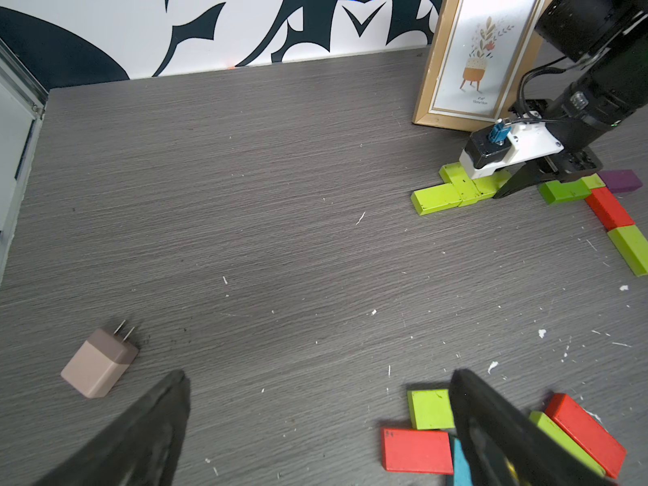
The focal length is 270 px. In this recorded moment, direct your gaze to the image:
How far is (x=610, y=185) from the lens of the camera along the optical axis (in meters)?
0.397

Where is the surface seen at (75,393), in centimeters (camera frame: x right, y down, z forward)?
(-24.1, 13.6, 25.9)

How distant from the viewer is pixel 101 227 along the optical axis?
13.16 inches

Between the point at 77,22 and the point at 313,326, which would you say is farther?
the point at 77,22

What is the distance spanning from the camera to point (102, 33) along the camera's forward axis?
1.311 feet

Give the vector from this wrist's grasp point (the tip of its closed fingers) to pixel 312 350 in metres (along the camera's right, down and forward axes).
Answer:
(-0.009, 0.059, 0.193)

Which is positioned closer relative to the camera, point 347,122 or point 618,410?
point 618,410

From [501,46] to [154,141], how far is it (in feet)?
1.684

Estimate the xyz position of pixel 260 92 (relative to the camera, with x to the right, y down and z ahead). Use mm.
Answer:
(-111, -246, 460)

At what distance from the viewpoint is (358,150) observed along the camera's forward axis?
1.354ft

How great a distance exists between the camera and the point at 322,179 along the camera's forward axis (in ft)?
1.262

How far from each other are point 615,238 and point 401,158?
0.959 ft

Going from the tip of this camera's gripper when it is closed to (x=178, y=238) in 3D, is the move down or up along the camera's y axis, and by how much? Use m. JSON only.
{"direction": "up", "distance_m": 0.053}

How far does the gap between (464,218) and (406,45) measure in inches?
15.36

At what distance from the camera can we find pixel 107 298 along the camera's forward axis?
29.8cm

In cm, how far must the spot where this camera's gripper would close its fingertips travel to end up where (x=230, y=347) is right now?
21.8

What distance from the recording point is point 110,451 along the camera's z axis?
0.061 metres

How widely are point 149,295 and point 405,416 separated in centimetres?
29.5

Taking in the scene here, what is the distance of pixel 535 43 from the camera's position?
1.206 feet

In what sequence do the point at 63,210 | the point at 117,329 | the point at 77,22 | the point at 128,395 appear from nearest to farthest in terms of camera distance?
1. the point at 128,395
2. the point at 117,329
3. the point at 63,210
4. the point at 77,22

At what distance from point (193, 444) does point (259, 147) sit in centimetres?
34.5

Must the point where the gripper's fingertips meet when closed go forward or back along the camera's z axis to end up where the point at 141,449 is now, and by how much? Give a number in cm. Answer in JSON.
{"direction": "back", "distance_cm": 2.4}

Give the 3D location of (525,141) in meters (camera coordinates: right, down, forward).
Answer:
(0.210, -0.100, 0.288)

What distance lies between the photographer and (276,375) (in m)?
0.278

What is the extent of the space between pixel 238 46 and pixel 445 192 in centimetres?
41.8

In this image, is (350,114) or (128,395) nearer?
(128,395)

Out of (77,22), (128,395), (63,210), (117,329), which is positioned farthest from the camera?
(77,22)
